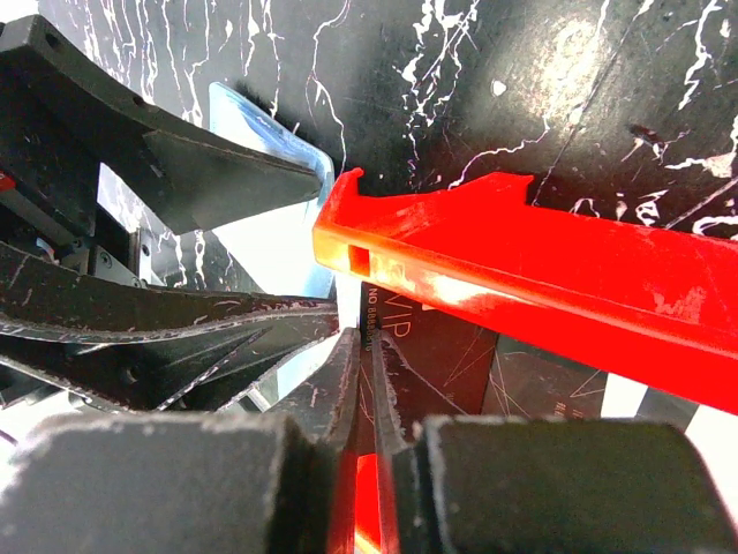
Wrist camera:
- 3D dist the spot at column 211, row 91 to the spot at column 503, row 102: 7.1 inches
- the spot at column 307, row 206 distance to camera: 9.2 inches
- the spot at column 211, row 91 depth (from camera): 10.1 inches
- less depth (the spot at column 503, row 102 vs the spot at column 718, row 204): the spot at column 718, row 204
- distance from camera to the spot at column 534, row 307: 3.1 inches
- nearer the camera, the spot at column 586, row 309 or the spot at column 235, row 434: the spot at column 235, row 434
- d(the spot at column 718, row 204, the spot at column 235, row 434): 5.3 inches
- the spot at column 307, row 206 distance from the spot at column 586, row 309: 7.1 inches
